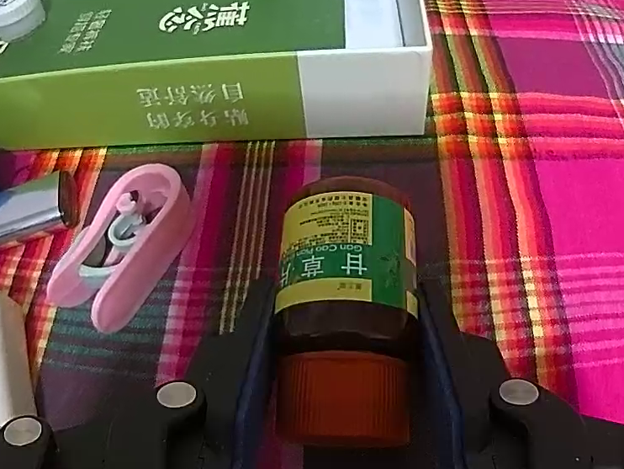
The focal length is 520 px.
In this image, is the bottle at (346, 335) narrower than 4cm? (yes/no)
yes
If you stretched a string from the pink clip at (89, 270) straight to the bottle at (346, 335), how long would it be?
7.5cm
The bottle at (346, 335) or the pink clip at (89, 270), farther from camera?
the pink clip
